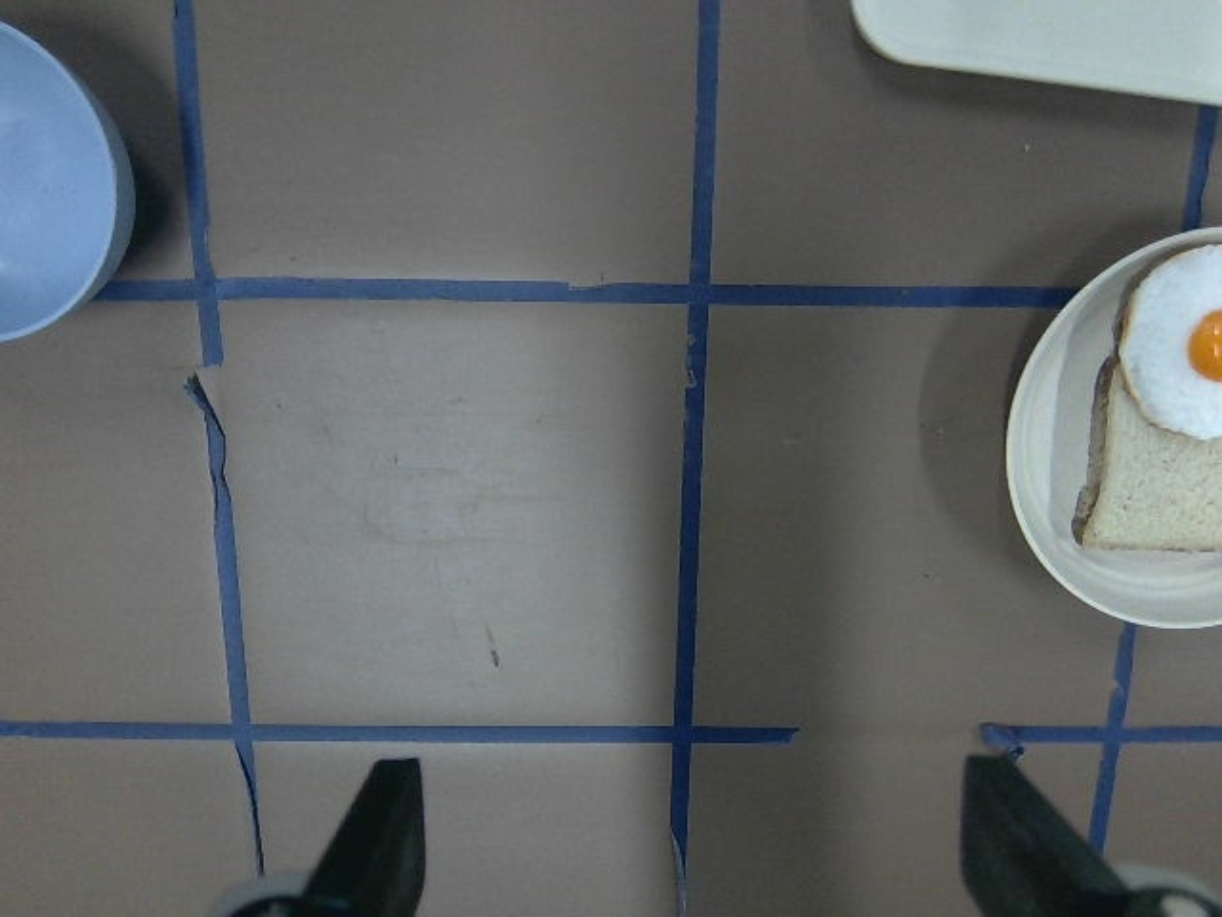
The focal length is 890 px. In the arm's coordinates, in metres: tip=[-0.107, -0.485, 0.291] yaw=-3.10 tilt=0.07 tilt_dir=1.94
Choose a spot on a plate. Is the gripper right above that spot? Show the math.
Plate: pixel (1142, 587)
Going straight down, the gripper lands at: (631, 472)
Offset right in the image: about 0.264 m
Offset up in the image: about -0.067 m
Image right, in the arm's axes = (cos(yaw), sin(yaw)) = (cos(-3.10), sin(-3.10)) = (-0.999, -0.042)
Image up, in the arm's axes = (-sin(yaw), cos(yaw)) = (0.042, -0.999)
Move = offset right * image right + offset up * image up = 0.264 * (-0.999, -0.042) + (-0.067) * (0.042, -0.999) = (-0.267, 0.056) m
New position = tip + move = (-0.107, -0.485) + (-0.267, 0.056) = (-0.374, -0.429) m
Distance to move = sqrt((-0.267)^2 + 0.056^2) = 0.273 m
Lined up (within 0.02 m)? 0.273 >= 0.02, so no
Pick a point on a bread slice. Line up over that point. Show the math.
Bread slice: pixel (1152, 495)
Going straight down, the gripper lands at: (631, 472)
Offset right in the image: about 0.260 m
Offset up in the image: about -0.016 m
Image right, in the arm's axes = (cos(yaw), sin(yaw)) = (cos(-3.10), sin(-3.10)) = (-0.999, -0.042)
Image up, in the arm's axes = (-sin(yaw), cos(yaw)) = (0.042, -0.999)
Move = offset right * image right + offset up * image up = 0.260 * (-0.999, -0.042) + (-0.016) * (0.042, -0.999) = (-0.260, 0.005) m
New position = tip + move = (-0.107, -0.485) + (-0.260, 0.005) = (-0.367, -0.480) m
Distance to move = sqrt((-0.260)^2 + 0.005^2) = 0.260 m
Lined up before the move (within 0.02 m)? 0.260 >= 0.02, so no
